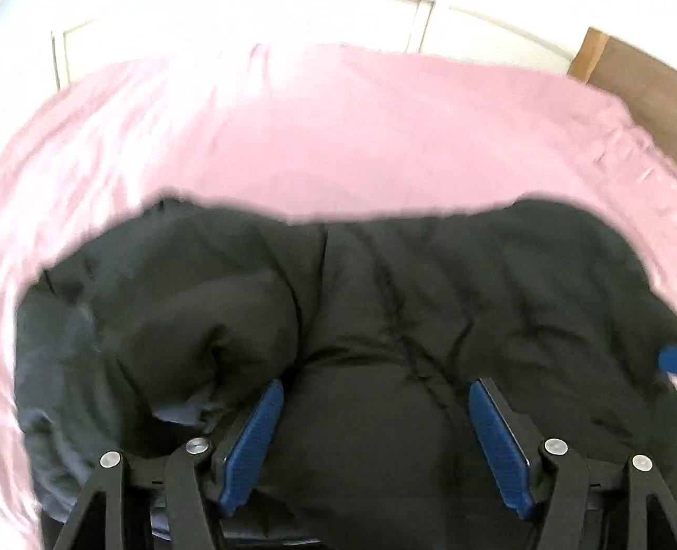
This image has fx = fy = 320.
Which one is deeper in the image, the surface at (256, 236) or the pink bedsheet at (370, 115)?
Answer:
the pink bedsheet at (370, 115)
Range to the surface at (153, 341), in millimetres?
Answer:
approximately 94 mm
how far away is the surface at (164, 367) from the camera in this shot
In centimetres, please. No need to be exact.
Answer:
approximately 9 cm
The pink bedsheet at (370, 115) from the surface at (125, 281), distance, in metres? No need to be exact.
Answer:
approximately 0.50 m
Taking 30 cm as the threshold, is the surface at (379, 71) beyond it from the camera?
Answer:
yes
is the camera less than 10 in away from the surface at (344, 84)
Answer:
no
